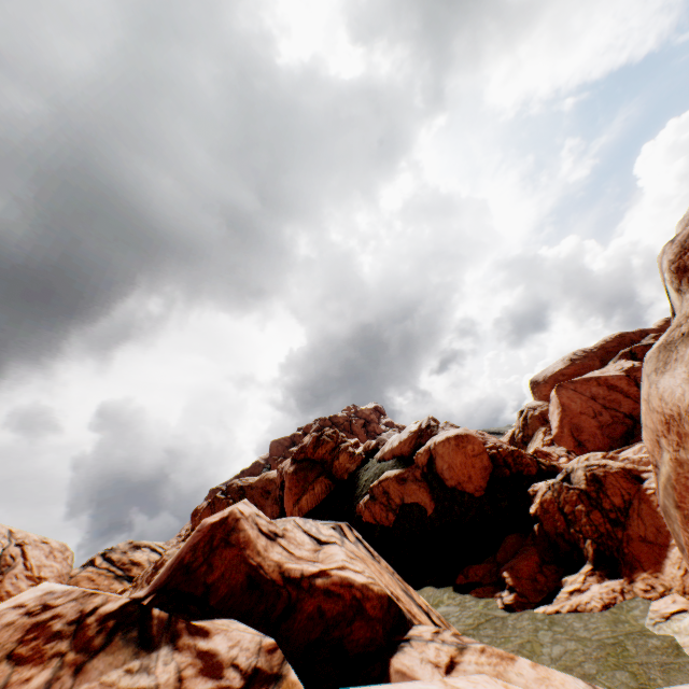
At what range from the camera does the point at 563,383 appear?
5388 cm

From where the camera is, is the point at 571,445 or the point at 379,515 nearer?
the point at 379,515

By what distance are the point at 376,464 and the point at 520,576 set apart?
21270 mm

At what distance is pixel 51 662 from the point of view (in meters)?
6.16

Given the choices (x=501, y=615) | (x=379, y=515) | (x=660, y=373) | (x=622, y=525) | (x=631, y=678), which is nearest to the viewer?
(x=660, y=373)

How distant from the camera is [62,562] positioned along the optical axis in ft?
214

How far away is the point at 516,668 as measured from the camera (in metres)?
8.77

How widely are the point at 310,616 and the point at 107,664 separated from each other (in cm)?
486

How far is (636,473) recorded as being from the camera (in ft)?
65.0

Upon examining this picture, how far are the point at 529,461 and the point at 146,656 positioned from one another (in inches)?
1095

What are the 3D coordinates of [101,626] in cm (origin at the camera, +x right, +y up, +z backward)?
(-482, -559, -684)

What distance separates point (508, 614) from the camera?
17.0 metres

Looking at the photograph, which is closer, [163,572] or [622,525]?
[163,572]

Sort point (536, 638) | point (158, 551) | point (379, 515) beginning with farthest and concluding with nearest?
point (158, 551)
point (379, 515)
point (536, 638)

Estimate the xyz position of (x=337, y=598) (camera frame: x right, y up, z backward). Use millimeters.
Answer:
(-199, -7221, -9812)

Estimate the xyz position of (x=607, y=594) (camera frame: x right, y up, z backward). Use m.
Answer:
(12.17, -11.57, -15.92)

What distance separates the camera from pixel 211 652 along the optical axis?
23.0 ft

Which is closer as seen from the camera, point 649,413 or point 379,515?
point 649,413

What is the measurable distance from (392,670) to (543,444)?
2364 inches

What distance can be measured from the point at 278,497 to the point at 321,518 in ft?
58.3

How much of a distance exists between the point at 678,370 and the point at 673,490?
2.34 m

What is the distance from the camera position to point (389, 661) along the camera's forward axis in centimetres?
891

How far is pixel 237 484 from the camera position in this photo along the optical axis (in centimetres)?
6219
